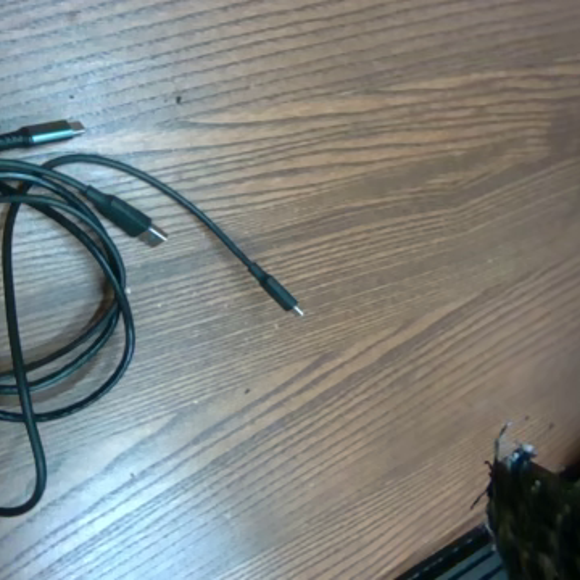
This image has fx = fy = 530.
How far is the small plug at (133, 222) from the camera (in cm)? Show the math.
Real span: about 4.8 cm
Endpoints: (86, 190), (162, 241)
Span in the image = sqrt((162 - 86)^2 + (241 - 190)^2) = 92 px
Depth = focal length * real span / span in the image = 530 * 4.8 / 92 = 27.7 cm
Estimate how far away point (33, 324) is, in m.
0.271
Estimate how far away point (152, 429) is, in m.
0.307
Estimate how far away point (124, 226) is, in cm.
27.8
